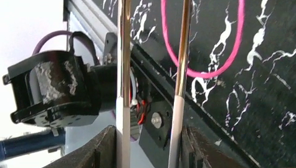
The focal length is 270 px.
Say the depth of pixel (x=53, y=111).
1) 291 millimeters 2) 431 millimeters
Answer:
1) 291 millimeters
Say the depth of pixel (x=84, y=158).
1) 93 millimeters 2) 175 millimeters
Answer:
1) 93 millimeters
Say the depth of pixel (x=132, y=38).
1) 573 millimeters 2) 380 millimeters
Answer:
2) 380 millimeters
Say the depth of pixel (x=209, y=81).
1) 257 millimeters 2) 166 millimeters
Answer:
1) 257 millimeters
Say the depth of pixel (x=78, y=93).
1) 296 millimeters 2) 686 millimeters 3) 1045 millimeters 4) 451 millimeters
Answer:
1) 296 millimeters
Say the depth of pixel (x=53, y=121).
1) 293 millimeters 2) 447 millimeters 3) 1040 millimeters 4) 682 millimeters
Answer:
1) 293 millimeters
